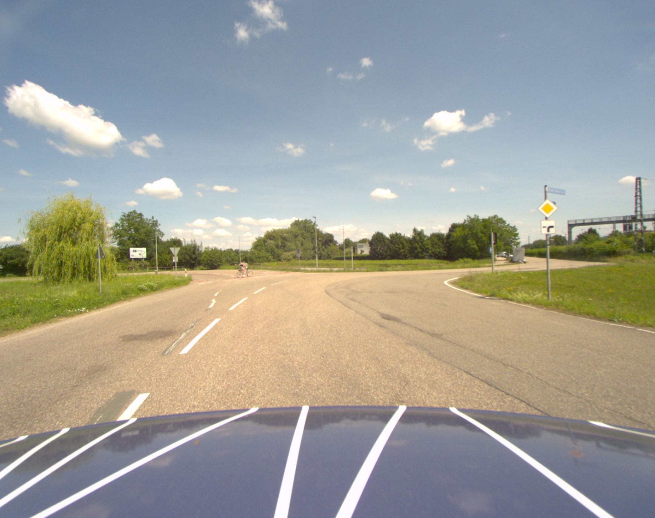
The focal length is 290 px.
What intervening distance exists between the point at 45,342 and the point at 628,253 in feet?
173

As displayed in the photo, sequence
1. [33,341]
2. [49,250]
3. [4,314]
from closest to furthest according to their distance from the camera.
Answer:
[33,341] → [4,314] → [49,250]

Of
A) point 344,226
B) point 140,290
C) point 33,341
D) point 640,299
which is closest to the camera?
point 33,341

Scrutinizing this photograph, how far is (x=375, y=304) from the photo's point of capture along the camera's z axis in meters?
9.26

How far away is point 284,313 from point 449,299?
5654 mm

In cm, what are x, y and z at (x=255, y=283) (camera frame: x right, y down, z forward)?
(-561, 187, 2165)

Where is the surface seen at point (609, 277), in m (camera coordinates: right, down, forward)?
(15.68, 1.04, 17.36)

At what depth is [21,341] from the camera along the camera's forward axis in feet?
21.1

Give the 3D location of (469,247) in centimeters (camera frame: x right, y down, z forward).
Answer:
(2891, -231, 6185)

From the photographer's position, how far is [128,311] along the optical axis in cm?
1051

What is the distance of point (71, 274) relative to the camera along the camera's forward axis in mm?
25504

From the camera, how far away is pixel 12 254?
53823 millimetres

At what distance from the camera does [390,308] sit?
8.65 m

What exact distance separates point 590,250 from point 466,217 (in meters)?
19.7

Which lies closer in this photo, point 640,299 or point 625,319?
point 625,319

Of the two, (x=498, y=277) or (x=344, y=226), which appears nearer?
(x=498, y=277)

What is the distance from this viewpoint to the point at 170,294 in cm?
1637

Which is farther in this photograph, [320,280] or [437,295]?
[320,280]

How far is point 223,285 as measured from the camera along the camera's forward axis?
67.9 ft

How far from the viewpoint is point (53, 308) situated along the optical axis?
9509 millimetres

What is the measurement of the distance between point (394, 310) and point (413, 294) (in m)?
3.33

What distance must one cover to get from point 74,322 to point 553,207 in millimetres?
15127

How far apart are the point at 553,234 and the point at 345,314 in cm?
647
